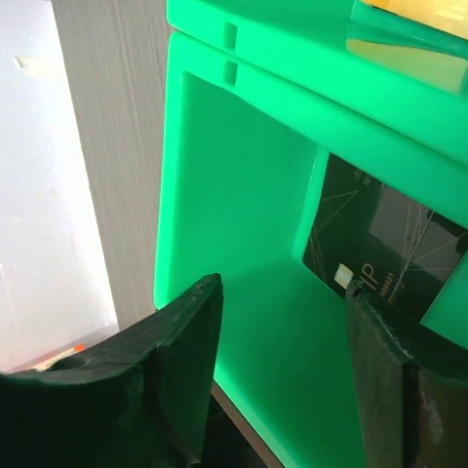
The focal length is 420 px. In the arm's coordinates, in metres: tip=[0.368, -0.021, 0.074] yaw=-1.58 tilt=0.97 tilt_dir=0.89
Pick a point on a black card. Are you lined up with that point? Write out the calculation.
Black card: pixel (380, 241)
Going straight down, the gripper lands at: (384, 251)
Offset right in the picture ~ -0.002 m
Offset up in the picture ~ 0.004 m
Picture right, in the arm's axes = (cos(yaw), sin(yaw)) = (cos(-1.58), sin(-1.58)) = (-0.009, -1.000)
Picture up, in the arm's axes = (-sin(yaw), cos(yaw)) = (1.000, -0.009)
Move = offset right * picture right + offset up * picture up = -0.002 * (-0.009, -1.000) + 0.004 * (1.000, -0.009) = (0.004, 0.002) m
New position = tip + move = (0.368, -0.021) + (0.004, 0.002) = (0.372, -0.019) m
Distance to move = sqrt(0.004**2 + 0.002**2) = 0.004 m
Lined up (within 0.02 m)? 0.004 < 0.02, so yes
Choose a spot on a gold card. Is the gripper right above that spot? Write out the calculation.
Gold card: pixel (464, 23)
Going straight down, the gripper lands at: (384, 251)
Offset right in the picture ~ 0.026 m
Offset up in the picture ~ 0.088 m
Picture right, in the arm's axes = (cos(yaw), sin(yaw)) = (cos(-1.58), sin(-1.58)) = (-0.009, -1.000)
Picture up, in the arm's axes = (-sin(yaw), cos(yaw)) = (1.000, -0.009)
Move = offset right * picture right + offset up * picture up = 0.026 * (-0.009, -1.000) + 0.088 * (1.000, -0.009) = (0.088, -0.027) m
New position = tip + move = (0.368, -0.021) + (0.088, -0.027) = (0.456, -0.048) m
Distance to move = sqrt(0.088**2 + (-0.027)**2) = 0.092 m
Lined up (within 0.02 m)? 0.092 >= 0.02, so no
